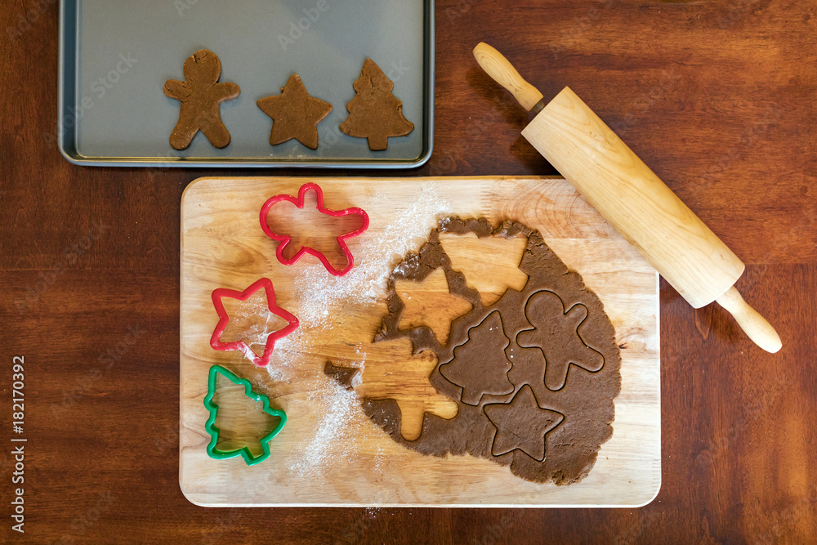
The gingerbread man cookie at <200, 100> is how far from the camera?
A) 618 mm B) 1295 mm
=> A
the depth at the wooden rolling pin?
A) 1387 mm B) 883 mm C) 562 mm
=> C
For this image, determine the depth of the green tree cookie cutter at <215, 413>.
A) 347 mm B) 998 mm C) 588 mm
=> C
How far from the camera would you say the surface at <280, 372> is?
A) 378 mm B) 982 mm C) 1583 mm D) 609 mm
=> D
